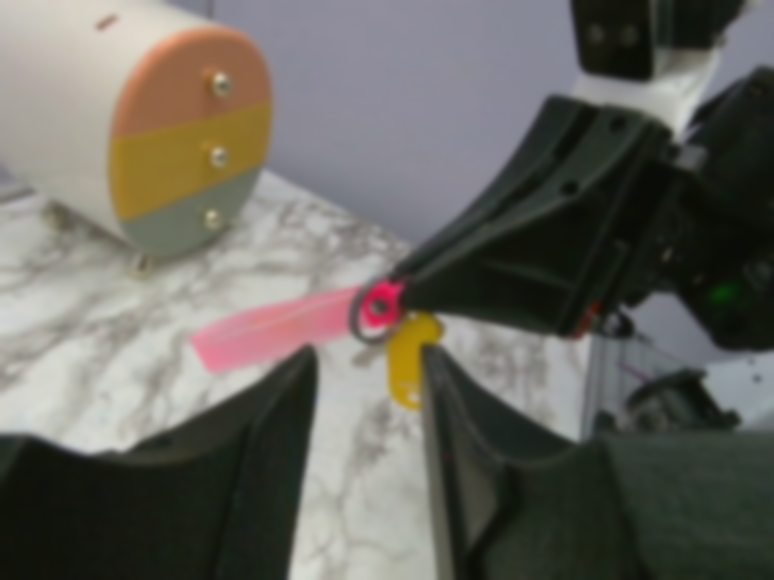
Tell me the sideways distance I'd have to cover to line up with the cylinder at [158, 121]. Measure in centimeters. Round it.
Left 20 centimetres.
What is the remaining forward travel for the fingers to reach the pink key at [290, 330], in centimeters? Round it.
3 centimetres.
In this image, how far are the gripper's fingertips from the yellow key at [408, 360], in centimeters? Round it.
6 centimetres.
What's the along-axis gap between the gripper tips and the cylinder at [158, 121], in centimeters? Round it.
31 centimetres.
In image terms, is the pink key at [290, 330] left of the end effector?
Yes.
